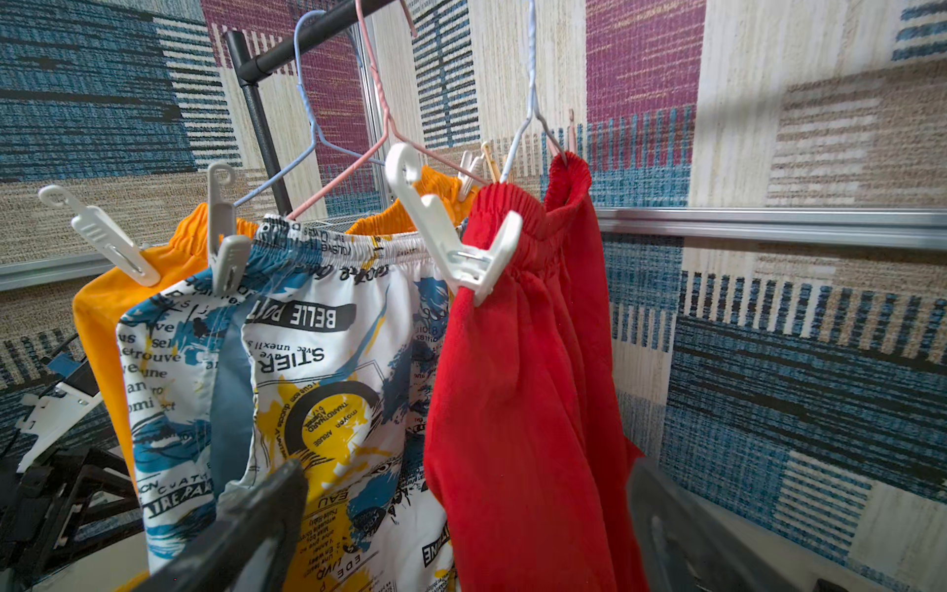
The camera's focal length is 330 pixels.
In terms of horizontal position, is the gripper to the right of the white plastic clothespin seen at (228, 253)? Return JSON.
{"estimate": true}
Would moving the gripper to the right take it toward the printed shorts seen at (343, 301)? Return JSON.
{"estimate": false}
Would the gripper's fingertips be past the white plastic clothespin seen at (228, 253) after a 6.2 cm push forward? Return JSON.
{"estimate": false}
Will the fingertips go beyond the printed shorts seen at (343, 301) if the gripper is pushed forward 10 cm? Return JSON.
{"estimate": false}
